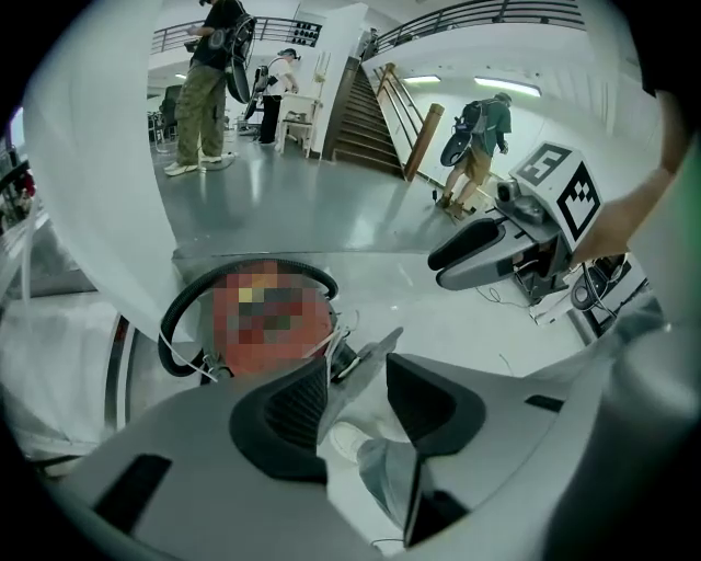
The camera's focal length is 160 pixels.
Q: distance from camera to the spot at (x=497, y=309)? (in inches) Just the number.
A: 47.1
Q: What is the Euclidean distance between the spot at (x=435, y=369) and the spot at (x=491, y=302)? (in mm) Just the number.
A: 1663
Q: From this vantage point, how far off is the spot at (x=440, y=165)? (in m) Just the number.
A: 3.011
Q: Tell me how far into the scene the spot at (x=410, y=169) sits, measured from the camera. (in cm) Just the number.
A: 234.2
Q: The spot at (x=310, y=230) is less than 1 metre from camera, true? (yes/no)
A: Yes.
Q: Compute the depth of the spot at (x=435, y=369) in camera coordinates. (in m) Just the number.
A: 0.066
